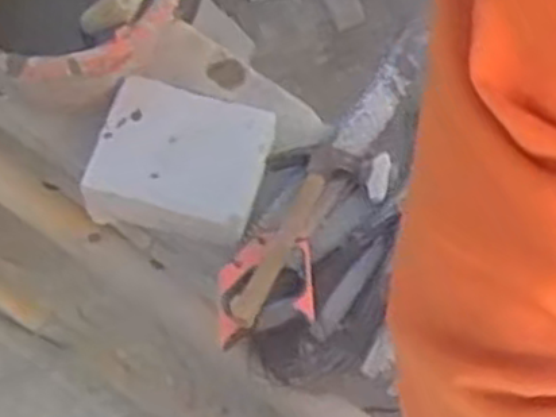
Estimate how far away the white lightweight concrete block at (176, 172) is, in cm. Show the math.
Opposite edges: (96, 142), (260, 187)
Real span ≈ 21.2 cm
Apparent span = √((260 − 96)² + (187 − 142)²) = 170 px
Focal length ≈ 1010 px
Distance from the camera = focal length × real span / apparent span = 1010 × 21.2 / 170 = 126.0 cm
